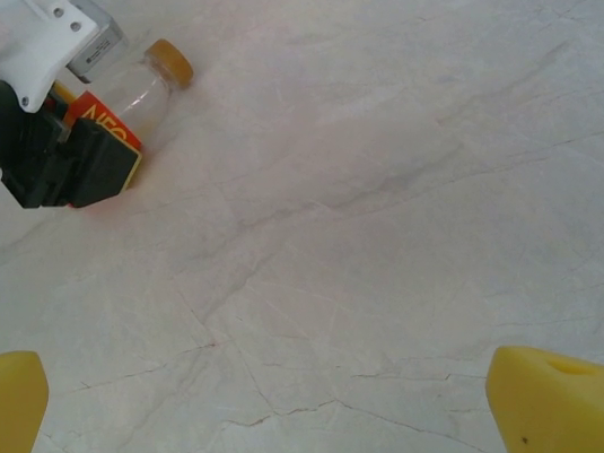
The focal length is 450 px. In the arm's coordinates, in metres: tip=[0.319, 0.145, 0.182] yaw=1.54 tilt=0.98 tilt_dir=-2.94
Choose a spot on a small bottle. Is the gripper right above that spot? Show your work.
Small bottle: at (136, 90)
Going straight down, the gripper lands at: (369, 411)
Offset right in the picture ~ -0.154 m
Offset up in the picture ~ 0.236 m
Picture right, in the arm's axes = (cos(yaw), sin(yaw)) = (cos(1.54), sin(1.54)) = (0.031, 1.000)
Picture up, in the arm's axes = (-sin(yaw), cos(yaw)) = (-1.000, 0.031)
Move = offset right * picture right + offset up * picture up = -0.154 * (0.031, 1.000) + 0.236 * (-1.000, 0.031) = (-0.241, -0.147) m
New position = tip + move = (0.319, 0.145) + (-0.241, -0.147) = (0.078, -0.002) m
Distance to move = sqrt((-0.241)**2 + (-0.147)**2) = 0.282 m
Lined up (within 0.02 m)? 0.282 >= 0.02, so no
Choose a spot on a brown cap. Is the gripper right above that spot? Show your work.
Brown cap: at (164, 51)
Going straight down, the gripper lands at: (369, 411)
Offset right in the picture ~ -0.128 m
Offset up in the picture ~ 0.266 m
Picture right, in the arm's axes = (cos(yaw), sin(yaw)) = (cos(1.54), sin(1.54)) = (0.031, 1.000)
Picture up, in the arm's axes = (-sin(yaw), cos(yaw)) = (-1.000, 0.031)
Move = offset right * picture right + offset up * picture up = -0.128 * (0.031, 1.000) + 0.266 * (-1.000, 0.031) = (-0.270, -0.120) m
New position = tip + move = (0.319, 0.145) + (-0.270, -0.120) = (0.049, 0.025) m
Distance to move = sqrt((-0.270)**2 + (-0.120)**2) = 0.295 m
Lined up (within 0.02 m)? 0.295 >= 0.02, so no
